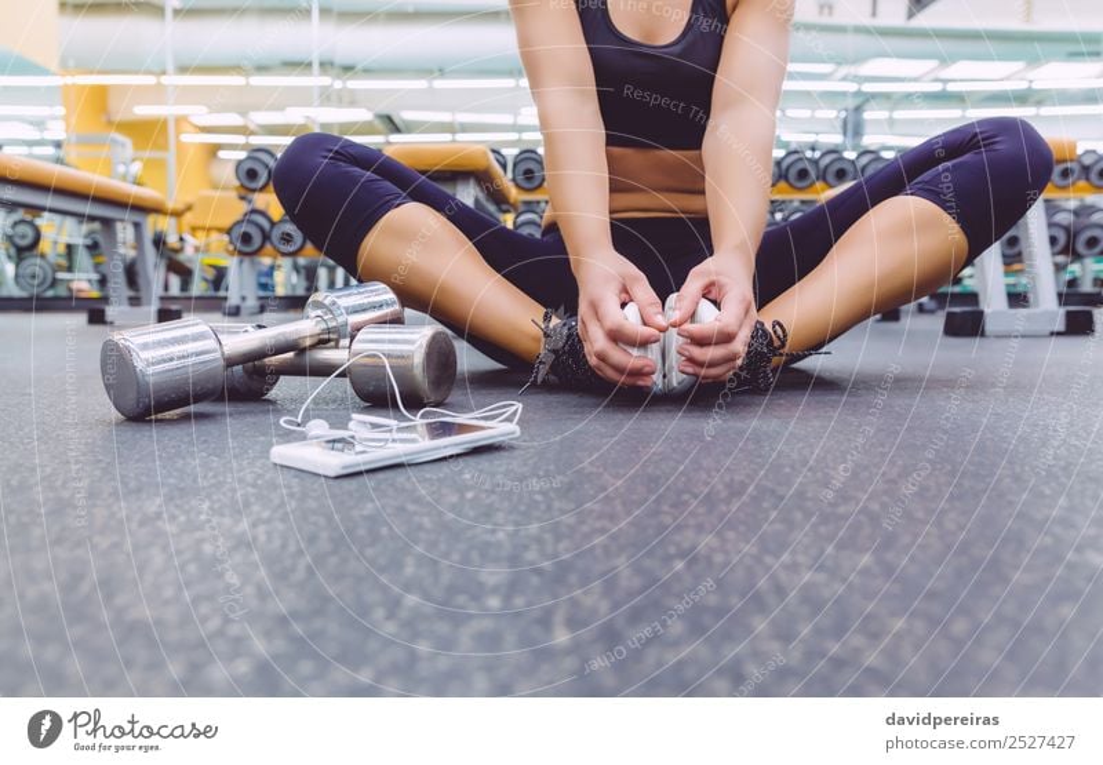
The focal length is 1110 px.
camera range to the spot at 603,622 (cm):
48.2
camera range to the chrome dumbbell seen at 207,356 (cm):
81.6
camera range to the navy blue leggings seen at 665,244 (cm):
106.4
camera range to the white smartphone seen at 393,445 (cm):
68.5
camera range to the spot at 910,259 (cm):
95.4
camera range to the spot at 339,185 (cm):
99.0
